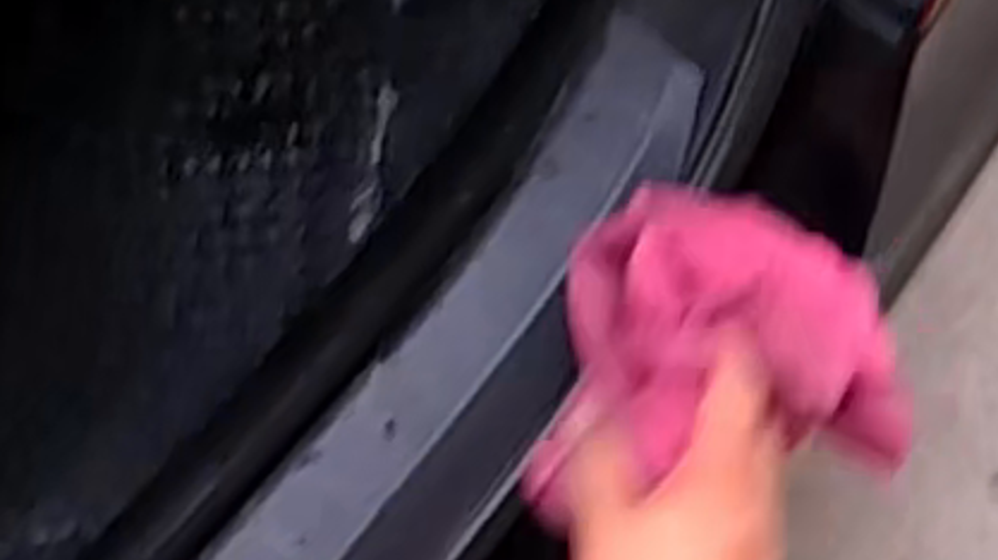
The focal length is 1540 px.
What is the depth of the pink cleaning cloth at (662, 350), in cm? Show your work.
Edges: (527, 460), (902, 460)
True size ≈ 14.4 cm
Apparent size = 902 - 527 = 375 px
Depth = focal length · true size / apparent size = 1540 · 14.4 / 375 = 59.1 cm
